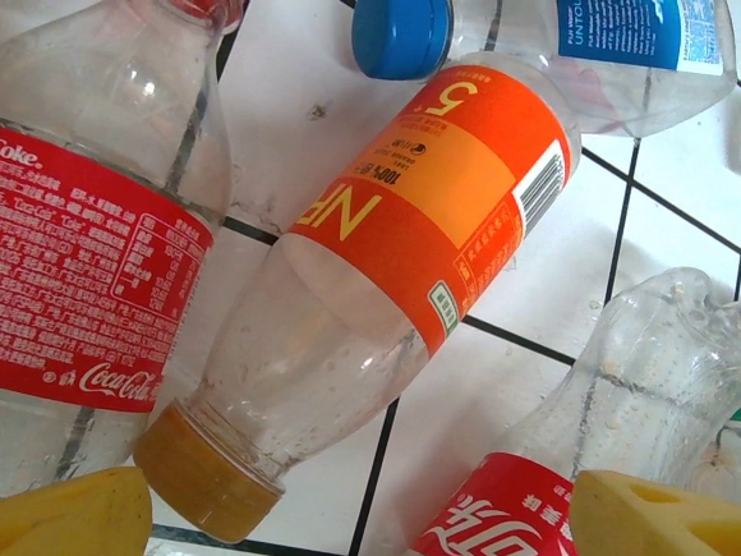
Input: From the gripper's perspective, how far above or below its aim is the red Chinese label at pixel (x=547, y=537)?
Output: 56 millimeters down
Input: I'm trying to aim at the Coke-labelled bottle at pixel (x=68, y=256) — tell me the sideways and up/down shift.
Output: 55 millimeters to the left, then 39 millimeters up
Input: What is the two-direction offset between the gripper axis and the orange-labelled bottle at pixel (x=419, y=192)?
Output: 16 millimeters to the right, then 40 millimeters up
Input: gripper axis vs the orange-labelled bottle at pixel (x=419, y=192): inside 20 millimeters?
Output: No
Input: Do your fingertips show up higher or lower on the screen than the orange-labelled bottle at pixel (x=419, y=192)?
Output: Lower
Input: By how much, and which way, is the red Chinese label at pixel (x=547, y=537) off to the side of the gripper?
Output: 57 millimeters to the right
